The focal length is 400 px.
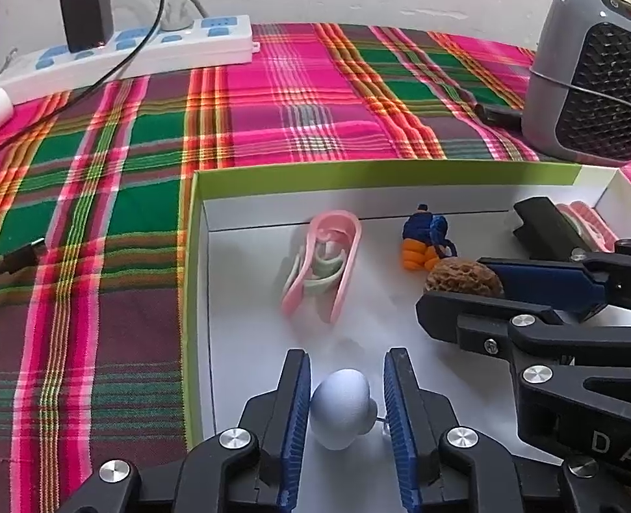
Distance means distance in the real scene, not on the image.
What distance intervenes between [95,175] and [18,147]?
96mm

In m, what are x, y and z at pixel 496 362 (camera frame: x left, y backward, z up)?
(-0.072, -0.145, -0.043)

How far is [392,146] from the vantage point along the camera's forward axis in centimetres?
23.8

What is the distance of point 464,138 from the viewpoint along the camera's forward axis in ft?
0.821

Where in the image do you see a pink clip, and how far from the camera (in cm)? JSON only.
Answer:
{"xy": [322, 265], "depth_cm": 15.2}

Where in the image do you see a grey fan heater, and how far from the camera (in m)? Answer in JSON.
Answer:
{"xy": [598, 77], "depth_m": 0.192}

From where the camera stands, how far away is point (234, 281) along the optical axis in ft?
0.533

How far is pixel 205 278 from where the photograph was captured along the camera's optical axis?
0.155 m

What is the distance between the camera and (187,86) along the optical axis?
0.279 metres

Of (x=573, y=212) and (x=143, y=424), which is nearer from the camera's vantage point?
(x=143, y=424)

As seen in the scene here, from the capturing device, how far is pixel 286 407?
88mm

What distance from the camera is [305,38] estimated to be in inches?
14.46

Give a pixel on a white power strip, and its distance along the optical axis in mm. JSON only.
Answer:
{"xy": [199, 49], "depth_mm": 293}

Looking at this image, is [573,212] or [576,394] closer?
[576,394]

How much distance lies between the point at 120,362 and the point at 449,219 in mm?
165

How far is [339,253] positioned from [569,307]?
93 mm

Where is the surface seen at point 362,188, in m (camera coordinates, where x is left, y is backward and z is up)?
(-0.021, -0.174, 0.030)

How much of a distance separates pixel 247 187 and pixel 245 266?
0.033 meters

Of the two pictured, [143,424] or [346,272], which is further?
[346,272]

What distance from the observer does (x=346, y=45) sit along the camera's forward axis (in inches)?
14.23

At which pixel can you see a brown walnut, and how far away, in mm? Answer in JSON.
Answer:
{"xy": [463, 277], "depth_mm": 142}
